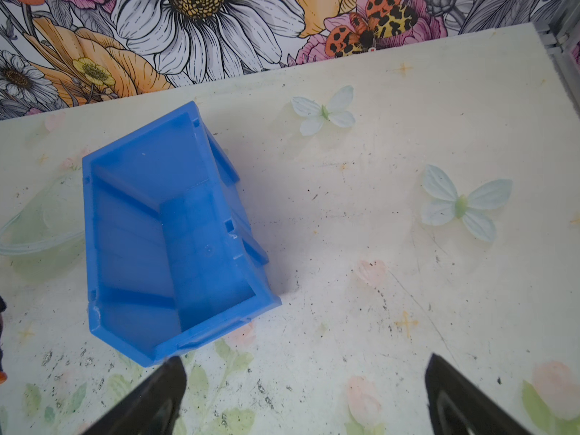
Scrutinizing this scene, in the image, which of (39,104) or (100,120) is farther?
(39,104)

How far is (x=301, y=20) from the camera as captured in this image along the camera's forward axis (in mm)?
418

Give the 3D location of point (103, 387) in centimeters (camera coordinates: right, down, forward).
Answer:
(-24.0, 20.7, 32.2)

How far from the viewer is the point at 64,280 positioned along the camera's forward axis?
0.400m

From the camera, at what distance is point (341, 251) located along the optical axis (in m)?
0.314

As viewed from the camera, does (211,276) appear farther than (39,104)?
No

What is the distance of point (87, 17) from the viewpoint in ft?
1.428

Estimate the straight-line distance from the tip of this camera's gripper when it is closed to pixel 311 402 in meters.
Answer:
0.218

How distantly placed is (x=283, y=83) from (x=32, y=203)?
0.506 meters

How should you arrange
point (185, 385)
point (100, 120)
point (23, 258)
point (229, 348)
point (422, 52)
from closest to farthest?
point (185, 385) < point (229, 348) < point (422, 52) < point (23, 258) < point (100, 120)

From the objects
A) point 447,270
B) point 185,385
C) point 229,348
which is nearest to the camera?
point 185,385

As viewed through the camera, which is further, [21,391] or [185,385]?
[21,391]

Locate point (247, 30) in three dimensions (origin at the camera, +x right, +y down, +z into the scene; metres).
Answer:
(-0.070, -0.298, 0.435)

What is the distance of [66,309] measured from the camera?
37.9 centimetres

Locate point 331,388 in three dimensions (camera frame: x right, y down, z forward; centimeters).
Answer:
(4.7, 17.8, 26.0)

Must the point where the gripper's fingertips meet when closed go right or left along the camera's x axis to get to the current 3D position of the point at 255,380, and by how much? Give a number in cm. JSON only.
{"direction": "left", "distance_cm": 4.5}

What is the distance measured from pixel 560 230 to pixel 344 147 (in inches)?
10.95

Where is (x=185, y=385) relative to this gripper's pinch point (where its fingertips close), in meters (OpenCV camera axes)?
(-0.046, 0.007, 0.003)

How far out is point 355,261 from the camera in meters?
0.305

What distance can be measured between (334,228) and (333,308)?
9.8 centimetres

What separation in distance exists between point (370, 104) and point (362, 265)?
246 mm

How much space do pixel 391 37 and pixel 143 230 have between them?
1.655ft

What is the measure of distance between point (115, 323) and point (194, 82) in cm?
45.9

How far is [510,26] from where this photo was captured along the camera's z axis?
0.382 meters

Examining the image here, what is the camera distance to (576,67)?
0.371 m

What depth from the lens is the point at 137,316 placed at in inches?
10.81

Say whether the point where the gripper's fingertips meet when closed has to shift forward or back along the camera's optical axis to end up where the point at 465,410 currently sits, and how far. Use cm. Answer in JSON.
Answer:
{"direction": "back", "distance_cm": 3.0}
